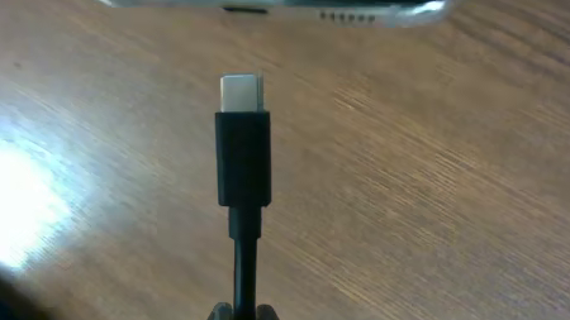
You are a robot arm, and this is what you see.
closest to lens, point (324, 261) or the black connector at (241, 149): The black connector at (241, 149).
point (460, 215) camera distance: 25 cm.
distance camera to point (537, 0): 26 cm.
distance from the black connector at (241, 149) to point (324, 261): 19 cm.
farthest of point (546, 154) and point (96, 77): Point (96, 77).
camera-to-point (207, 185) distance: 28 cm.
